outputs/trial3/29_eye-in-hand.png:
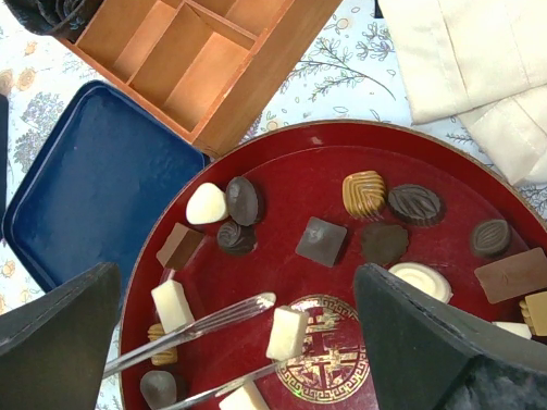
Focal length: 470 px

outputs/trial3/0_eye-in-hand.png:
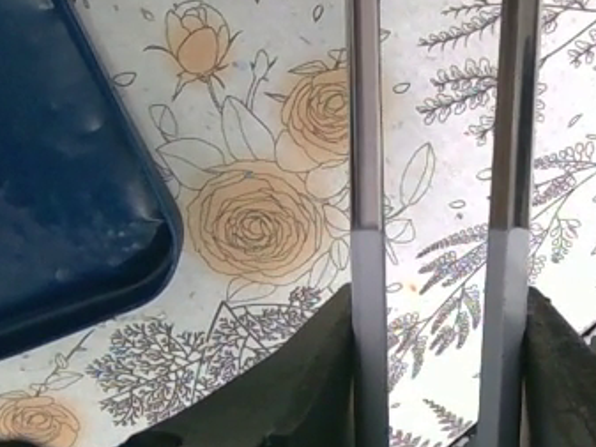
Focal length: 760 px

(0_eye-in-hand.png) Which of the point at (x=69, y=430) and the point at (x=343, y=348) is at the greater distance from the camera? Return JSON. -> {"value": "point at (x=69, y=430)"}
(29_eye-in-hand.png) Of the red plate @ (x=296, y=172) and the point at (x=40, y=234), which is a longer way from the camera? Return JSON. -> {"value": "point at (x=40, y=234)"}
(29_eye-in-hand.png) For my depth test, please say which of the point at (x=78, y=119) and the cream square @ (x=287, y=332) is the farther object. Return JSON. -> {"value": "point at (x=78, y=119)"}
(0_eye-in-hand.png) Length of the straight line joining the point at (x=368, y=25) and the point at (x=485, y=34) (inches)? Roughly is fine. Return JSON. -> {"value_in": 3}
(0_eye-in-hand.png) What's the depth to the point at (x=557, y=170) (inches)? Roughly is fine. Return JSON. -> {"value_in": 8}
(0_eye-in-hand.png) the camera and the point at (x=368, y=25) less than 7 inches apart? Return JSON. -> {"value": true}
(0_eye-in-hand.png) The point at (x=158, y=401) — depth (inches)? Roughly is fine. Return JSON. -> {"value_in": 10}
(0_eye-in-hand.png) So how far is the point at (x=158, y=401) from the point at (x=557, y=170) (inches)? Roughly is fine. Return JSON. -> {"value_in": 6}
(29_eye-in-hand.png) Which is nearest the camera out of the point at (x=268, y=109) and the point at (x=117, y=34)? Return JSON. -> {"value": "point at (x=268, y=109)"}
